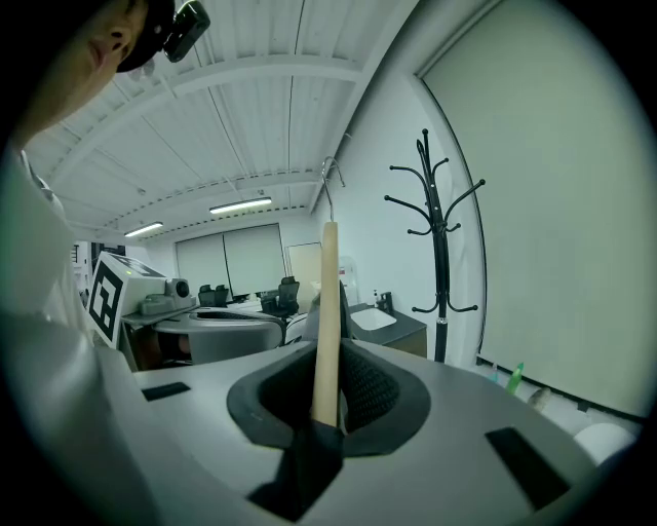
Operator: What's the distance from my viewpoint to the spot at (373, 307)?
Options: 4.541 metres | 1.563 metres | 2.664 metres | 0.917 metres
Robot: 1.563 metres
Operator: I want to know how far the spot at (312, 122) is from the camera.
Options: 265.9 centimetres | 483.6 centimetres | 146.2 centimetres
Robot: 146.2 centimetres
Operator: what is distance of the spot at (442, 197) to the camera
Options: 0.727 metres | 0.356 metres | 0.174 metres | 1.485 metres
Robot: 0.727 metres
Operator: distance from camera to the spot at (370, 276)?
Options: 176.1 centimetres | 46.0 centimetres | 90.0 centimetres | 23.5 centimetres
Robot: 176.1 centimetres
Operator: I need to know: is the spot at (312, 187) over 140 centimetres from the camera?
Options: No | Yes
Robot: Yes
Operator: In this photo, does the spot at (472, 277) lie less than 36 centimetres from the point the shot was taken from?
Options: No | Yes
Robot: No
